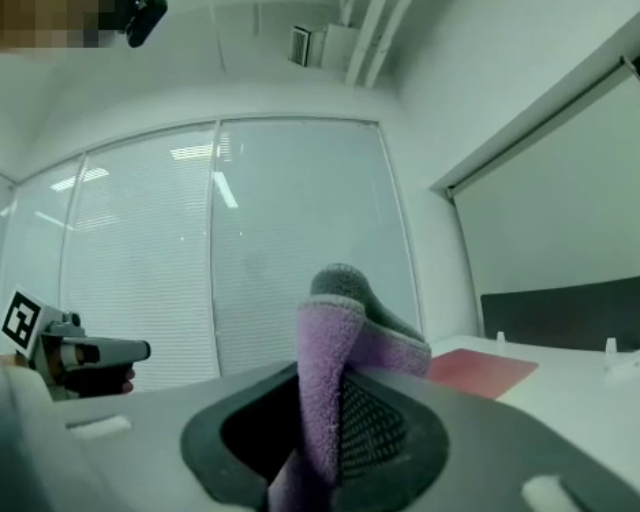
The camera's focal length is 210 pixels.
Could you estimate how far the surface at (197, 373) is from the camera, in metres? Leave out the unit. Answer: 0.947
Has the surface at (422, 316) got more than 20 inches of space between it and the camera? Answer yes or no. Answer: yes
